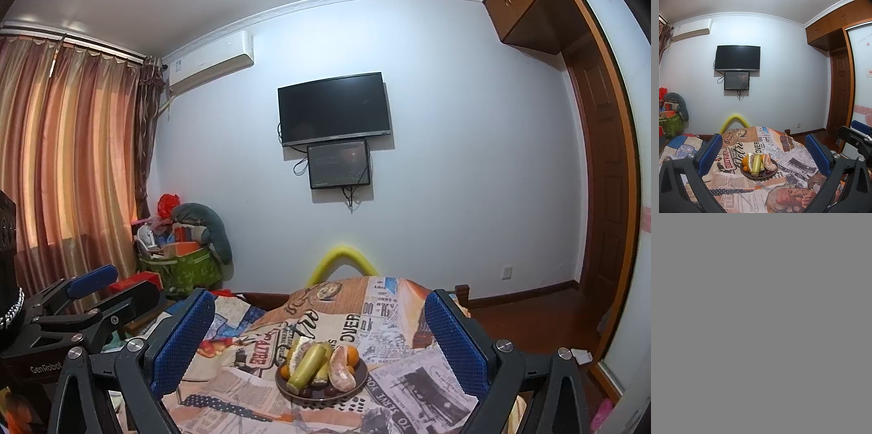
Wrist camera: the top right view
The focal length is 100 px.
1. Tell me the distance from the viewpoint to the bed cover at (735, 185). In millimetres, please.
315
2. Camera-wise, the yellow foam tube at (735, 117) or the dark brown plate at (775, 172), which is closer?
dark brown plate
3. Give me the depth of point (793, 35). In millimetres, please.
1660
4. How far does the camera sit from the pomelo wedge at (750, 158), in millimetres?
443
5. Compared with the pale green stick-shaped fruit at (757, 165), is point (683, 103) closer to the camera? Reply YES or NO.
NO.
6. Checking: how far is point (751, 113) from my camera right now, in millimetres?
1716
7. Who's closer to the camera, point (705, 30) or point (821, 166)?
point (821, 166)
